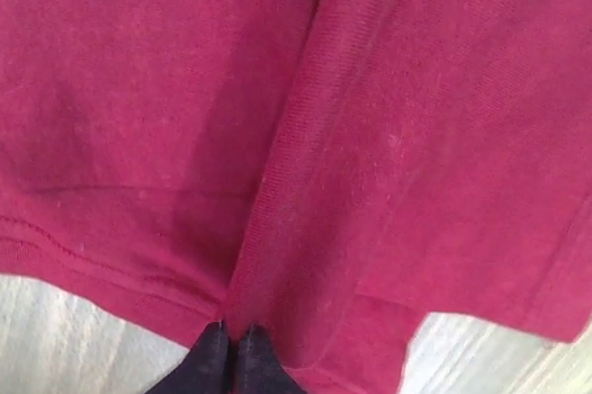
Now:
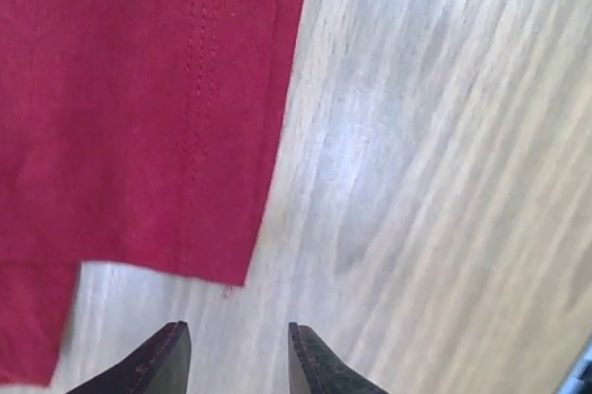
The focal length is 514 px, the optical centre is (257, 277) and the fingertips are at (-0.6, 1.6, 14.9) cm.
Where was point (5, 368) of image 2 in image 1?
[359, 390]
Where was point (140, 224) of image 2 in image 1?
[499, 286]
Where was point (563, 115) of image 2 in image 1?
out of view
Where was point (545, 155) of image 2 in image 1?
out of view
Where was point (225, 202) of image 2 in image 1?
[588, 276]
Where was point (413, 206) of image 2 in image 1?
out of view
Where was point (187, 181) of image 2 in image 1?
[560, 256]
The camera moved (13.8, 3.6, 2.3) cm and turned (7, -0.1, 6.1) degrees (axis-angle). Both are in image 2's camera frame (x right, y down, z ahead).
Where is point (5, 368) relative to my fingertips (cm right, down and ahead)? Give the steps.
Match in image 1: (359, 390)
Lens distortion: small
With the camera's turn undone = (359, 390) rotated by (-7, 0.1, -6.1) degrees = (379, 446)
Shift in x = 379 − 5 = 374 px
Pixels from centre = 379 − 257 = 122 px
Depth = (focal length × move right − pixels from centre × move ahead) / shift = (514 × 13.8 − 122 × 2.3) / 374 = (7093.2 − 280.6) / 374 = 6812.6 / 374 = 18.2 cm
Right of the camera = (x − centre x) × depth / focal length = (5 − 257) × 18.2 / 514 = -8.9 cm
Down from the camera = (y − centre y) × depth / focal length = (368 − 277) × 18.2 / 514 = 3.2 cm
Offset = (right, down, depth) − fingertips = (-8.9, 3.2, 18.2) − (-0.6, 1.6, 14.9) = (-8.3, 1.6, 3.3) cm
Would closing now pinch that exact spot? no
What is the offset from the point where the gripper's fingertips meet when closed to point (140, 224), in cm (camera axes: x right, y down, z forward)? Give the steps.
Match in image 1: (499, 286)
Lens distortion: small
With the camera's turn undone = (499, 286) rotated by (-7, 0.1, -6.1) degrees = (505, 323)
Shift in x = 505 − 140 = 365 px
Pixels from centre = 505 − 257 = 248 px
Depth = (focal length × move right − pixels from centre × move ahead) / shift = (514 × 13.8 − 248 × 2.3) / 365 = (7093.2 − 570.4) / 365 = 6522.8 / 365 = 17.9 cm
Right of the camera = (x − centre x) × depth / focal length = (140 − 257) × 17.9 / 514 = -4.1 cm
Down from the camera = (y − centre y) × depth / focal length = (224 − 277) × 17.9 / 514 = -1.8 cm
Offset = (right, down, depth) − fingertips = (-4.1, -1.8, 17.9) − (-0.6, 1.6, 14.9) = (-3.5, -3.4, 3.0) cm
Would closing now pinch that exact spot? no
